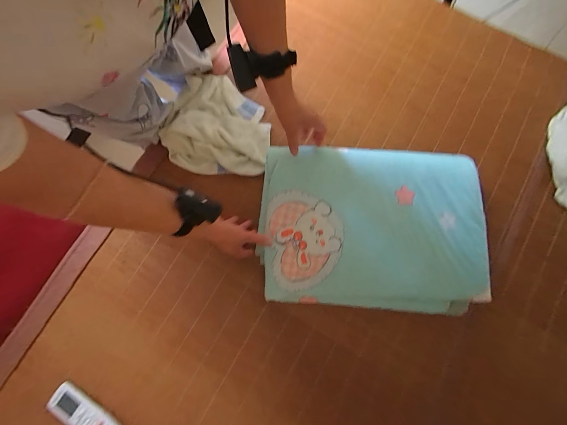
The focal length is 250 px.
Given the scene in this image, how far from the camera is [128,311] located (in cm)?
58.7

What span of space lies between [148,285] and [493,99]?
1.034 meters

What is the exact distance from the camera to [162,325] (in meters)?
0.575

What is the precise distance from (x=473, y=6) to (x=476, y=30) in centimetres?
34.6

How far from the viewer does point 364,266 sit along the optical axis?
54.2 cm

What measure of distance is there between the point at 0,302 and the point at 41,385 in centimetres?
52.1

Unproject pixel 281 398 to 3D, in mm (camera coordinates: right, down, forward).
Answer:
(-4, 400, 541)

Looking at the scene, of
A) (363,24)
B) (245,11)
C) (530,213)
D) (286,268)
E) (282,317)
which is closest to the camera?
(245,11)

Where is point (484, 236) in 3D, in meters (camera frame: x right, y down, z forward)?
(0.431, 0.052, 0.542)

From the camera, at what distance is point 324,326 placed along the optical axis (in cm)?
59.2

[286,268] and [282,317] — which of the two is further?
[282,317]

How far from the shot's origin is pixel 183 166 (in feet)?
2.079

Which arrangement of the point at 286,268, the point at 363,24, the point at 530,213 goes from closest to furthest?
the point at 286,268
the point at 530,213
the point at 363,24

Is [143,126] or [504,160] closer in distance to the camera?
[143,126]

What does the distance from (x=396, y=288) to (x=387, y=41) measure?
2.194 feet

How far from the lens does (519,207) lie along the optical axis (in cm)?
66.7

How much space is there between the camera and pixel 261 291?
0.594m

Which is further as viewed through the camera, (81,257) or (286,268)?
(81,257)

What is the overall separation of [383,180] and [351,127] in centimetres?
18.6

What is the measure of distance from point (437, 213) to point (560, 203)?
16.22 inches

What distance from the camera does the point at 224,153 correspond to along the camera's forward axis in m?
0.619

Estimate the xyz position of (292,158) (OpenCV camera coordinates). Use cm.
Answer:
(2.0, -12.3, 57.7)

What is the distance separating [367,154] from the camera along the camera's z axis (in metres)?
0.590
